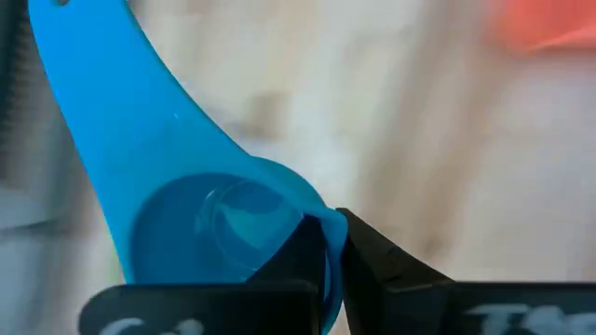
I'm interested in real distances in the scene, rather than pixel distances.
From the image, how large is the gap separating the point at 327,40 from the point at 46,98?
34.0 cm

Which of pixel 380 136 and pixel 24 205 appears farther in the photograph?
pixel 24 205

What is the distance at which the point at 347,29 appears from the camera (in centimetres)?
26.3

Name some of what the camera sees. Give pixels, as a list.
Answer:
- light blue measuring cup (186,214)

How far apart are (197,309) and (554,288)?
0.042 m

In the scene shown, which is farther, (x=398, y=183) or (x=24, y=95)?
(x=24, y=95)

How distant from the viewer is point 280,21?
0.923ft

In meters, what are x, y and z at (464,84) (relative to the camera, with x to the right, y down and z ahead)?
(0.129, -0.069, 0.237)

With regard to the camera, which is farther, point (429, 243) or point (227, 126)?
point (227, 126)

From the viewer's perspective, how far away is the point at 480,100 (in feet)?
0.765

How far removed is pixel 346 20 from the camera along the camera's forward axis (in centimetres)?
26.4

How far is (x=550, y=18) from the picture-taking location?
20.7 centimetres

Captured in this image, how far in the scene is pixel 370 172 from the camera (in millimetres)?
259

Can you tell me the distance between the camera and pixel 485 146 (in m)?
0.233

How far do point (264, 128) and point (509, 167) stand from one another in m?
0.206

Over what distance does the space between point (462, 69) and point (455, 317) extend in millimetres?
249

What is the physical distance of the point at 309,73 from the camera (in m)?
0.274

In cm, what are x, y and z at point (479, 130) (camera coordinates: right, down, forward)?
(13.9, -3.2, 23.4)
